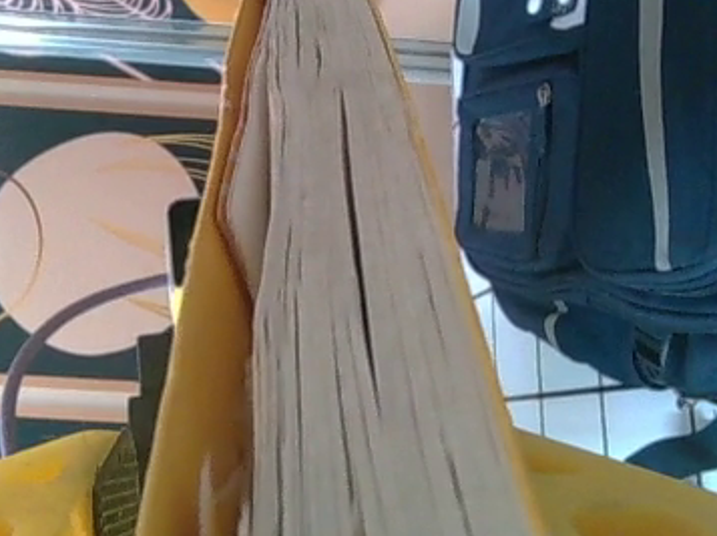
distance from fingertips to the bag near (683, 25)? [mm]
276
